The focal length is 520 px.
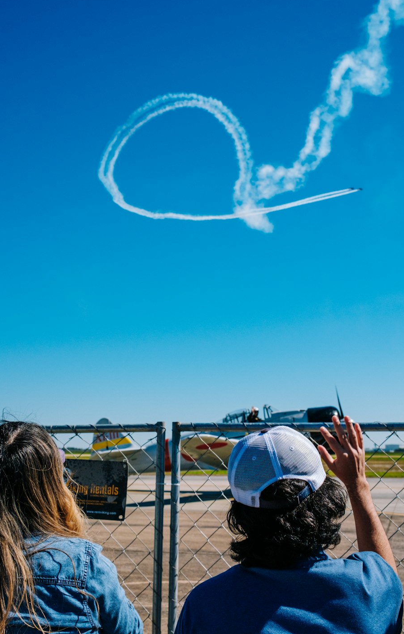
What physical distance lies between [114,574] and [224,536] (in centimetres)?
879

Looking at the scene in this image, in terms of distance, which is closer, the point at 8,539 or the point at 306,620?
the point at 306,620

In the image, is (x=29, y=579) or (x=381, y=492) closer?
(x=29, y=579)

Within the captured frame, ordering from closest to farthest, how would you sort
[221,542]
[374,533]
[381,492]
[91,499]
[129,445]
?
[374,533], [91,499], [221,542], [381,492], [129,445]

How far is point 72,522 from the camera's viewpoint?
1812mm

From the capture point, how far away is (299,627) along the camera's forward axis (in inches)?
51.7

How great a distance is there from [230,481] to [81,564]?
0.57 meters

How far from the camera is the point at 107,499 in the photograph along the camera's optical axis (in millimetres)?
2987

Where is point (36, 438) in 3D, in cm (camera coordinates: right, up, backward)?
(-58, -43, -181)

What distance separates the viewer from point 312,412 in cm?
2306

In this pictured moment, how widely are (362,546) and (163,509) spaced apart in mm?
1646

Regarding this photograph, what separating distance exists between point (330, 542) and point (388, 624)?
23cm

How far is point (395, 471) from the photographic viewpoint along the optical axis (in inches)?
1798

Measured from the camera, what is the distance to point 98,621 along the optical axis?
1.72 meters

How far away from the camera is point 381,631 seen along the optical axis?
1.35 metres

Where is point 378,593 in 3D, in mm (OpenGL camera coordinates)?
(458, -722, -1368)

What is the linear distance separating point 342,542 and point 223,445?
1341 centimetres

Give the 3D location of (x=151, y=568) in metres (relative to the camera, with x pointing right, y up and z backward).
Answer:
(-0.68, -3.38, -6.99)

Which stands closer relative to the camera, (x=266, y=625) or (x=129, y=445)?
(x=266, y=625)

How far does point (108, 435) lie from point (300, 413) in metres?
10.4

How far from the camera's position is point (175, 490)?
9.44 feet

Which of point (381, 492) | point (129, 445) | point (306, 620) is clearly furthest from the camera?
point (129, 445)

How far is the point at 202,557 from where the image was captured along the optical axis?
773 cm
